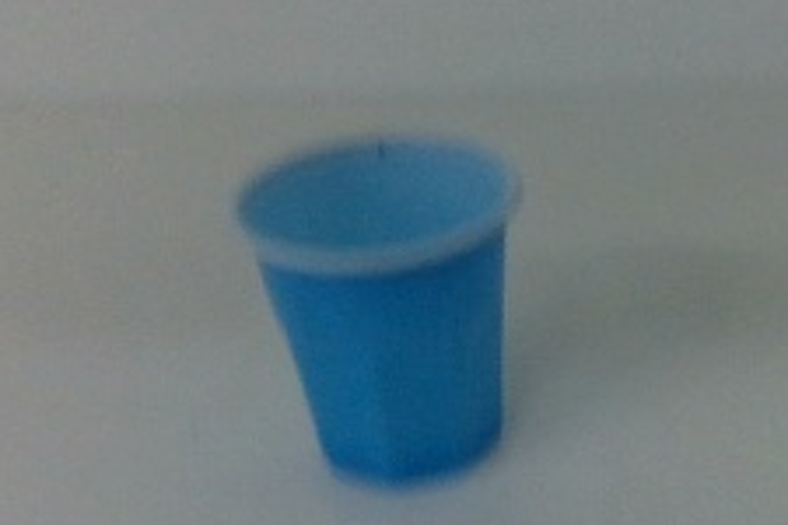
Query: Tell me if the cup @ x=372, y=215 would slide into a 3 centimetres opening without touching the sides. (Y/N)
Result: N.
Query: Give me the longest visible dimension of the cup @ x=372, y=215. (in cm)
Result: 9.0
